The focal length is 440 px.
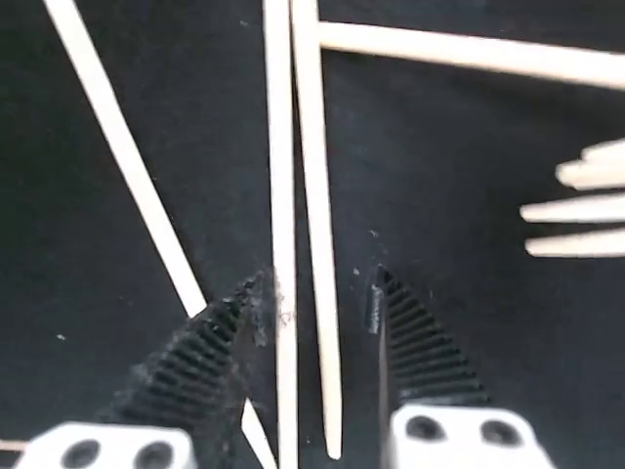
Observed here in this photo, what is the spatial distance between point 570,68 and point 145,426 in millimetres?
133

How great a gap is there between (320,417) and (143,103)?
118 mm

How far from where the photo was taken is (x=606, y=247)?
0.461 feet

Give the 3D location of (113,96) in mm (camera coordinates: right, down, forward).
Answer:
(-51, -35, 118)

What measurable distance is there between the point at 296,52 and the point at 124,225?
68 mm

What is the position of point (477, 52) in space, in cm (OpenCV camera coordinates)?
(4.5, -4.6, 11.7)

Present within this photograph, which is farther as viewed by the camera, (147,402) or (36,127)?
(36,127)

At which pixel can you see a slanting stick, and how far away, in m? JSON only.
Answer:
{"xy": [122, 161], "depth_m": 0.123}

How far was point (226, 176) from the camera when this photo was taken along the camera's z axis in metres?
0.125

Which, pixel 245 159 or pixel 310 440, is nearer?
pixel 245 159

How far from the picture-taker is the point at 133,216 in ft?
0.420

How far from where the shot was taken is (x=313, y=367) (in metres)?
0.150

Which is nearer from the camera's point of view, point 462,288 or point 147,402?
point 147,402

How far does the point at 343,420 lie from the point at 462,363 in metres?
0.078

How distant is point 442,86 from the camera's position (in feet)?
0.398

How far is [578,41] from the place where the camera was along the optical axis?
11.7cm

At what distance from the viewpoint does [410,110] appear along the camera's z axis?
0.123 metres

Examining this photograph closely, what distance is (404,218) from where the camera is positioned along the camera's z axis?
0.133 meters
